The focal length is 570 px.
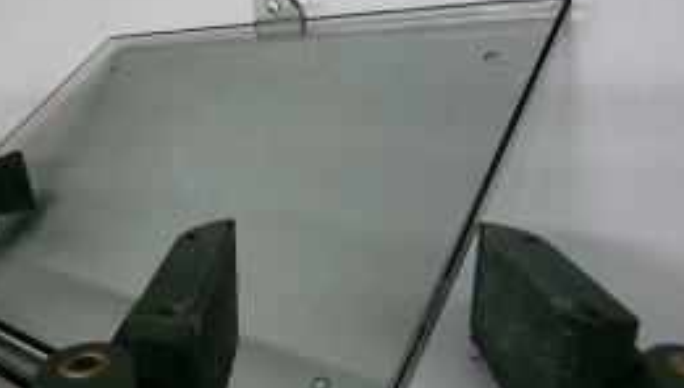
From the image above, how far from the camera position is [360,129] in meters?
0.160

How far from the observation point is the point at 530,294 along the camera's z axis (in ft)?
0.251

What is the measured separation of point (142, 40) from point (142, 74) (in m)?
0.020

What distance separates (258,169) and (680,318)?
114 mm

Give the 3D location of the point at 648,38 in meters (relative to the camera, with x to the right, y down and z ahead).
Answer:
(0.068, -0.034, 0.132)

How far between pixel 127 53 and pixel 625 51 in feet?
0.619

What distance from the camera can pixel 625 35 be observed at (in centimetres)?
13.5

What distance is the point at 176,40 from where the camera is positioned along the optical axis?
0.224m

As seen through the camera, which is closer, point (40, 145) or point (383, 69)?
point (383, 69)

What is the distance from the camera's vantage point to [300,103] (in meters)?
0.176

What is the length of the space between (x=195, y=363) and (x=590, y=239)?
87 millimetres

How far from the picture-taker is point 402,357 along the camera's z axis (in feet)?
0.411

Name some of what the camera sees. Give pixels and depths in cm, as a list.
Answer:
- lid [305, 163]: 16.5 cm

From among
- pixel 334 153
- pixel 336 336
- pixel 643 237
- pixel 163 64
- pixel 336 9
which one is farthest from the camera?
pixel 163 64

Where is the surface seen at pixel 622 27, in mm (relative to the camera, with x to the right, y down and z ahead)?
(64, -38, 136)

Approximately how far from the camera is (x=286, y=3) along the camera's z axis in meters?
0.186

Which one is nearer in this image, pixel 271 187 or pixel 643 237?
pixel 643 237

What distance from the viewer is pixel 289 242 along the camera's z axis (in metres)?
0.154
